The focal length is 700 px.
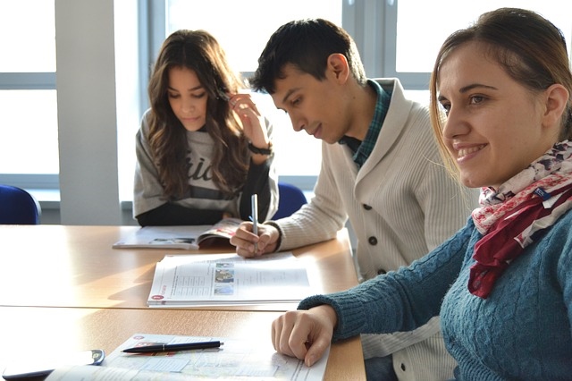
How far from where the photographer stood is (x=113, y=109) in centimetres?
307

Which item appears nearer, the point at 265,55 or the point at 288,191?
the point at 265,55

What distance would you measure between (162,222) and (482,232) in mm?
1352

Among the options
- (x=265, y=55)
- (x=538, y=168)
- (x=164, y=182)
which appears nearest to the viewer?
(x=538, y=168)

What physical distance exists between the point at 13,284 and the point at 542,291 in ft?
3.68

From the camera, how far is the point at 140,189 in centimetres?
233

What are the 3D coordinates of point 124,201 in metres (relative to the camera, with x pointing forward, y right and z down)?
(3.21, -0.74, 0.05)

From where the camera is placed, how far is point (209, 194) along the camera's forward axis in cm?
235

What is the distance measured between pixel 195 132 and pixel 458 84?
57.4 inches

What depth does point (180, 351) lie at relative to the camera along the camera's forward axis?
1.09 metres

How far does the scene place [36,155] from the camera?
11.8 ft

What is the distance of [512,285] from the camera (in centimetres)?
97

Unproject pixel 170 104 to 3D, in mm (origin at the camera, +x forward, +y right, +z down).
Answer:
(2395, -395, -294)

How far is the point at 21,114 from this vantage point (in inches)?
140

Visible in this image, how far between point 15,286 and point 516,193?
3.50 ft

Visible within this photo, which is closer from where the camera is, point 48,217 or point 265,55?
point 265,55

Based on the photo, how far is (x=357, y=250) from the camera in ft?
6.37

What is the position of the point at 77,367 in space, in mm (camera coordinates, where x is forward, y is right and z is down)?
(926, -276, 233)

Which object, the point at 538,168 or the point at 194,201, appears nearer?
the point at 538,168

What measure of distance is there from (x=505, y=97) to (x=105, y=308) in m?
0.84

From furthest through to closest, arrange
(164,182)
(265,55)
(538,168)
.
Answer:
(164,182) → (265,55) → (538,168)

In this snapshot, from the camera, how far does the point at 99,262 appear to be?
1.76m

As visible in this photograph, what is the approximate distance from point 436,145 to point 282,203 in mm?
924
